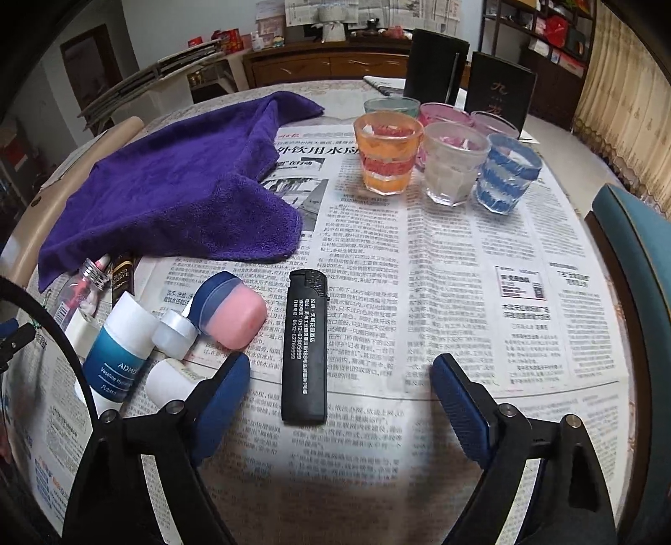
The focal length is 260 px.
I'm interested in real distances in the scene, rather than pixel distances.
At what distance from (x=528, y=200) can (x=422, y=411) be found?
8.14 inches

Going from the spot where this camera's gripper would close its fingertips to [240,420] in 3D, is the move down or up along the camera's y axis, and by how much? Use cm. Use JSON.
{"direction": "down", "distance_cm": 3.0}

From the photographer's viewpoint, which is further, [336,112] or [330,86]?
[330,86]

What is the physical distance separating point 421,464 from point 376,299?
9.0 cm

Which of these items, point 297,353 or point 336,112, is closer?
point 297,353

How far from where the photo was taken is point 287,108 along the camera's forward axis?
250 mm

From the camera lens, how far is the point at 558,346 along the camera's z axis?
116 mm

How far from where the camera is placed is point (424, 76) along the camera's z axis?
0.731ft

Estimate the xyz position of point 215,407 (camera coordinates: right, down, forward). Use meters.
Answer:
(-0.044, 0.043, 0.077)

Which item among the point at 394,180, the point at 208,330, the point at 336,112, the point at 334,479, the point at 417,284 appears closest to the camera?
the point at 334,479

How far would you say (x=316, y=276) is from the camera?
0.138 m

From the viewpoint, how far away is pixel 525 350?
11.8cm

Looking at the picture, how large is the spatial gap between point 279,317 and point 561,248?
0.222 m

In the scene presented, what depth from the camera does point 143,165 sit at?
255 mm

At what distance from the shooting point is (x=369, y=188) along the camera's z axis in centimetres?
18.9

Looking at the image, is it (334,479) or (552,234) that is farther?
(552,234)

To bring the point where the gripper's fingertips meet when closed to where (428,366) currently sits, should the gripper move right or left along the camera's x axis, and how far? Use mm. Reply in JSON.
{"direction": "right", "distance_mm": 42}

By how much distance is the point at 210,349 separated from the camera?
0.423ft

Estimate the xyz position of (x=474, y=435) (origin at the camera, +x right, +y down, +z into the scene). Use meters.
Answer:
(0.043, 0.048, 0.065)

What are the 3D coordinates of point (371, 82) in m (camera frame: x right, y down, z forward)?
(0.054, -0.360, 0.349)

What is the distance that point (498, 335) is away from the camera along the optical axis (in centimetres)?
12.4

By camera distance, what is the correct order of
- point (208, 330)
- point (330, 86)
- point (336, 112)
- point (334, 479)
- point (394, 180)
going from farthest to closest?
point (330, 86) → point (336, 112) → point (394, 180) → point (208, 330) → point (334, 479)

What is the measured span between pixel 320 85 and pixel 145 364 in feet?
1.594

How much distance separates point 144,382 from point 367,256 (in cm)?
16.2

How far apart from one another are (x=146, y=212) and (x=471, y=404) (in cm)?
21.9

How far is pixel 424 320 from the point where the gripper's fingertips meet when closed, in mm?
47

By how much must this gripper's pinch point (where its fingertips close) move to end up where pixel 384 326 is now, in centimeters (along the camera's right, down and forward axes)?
(2.2, -1.6, 0.3)
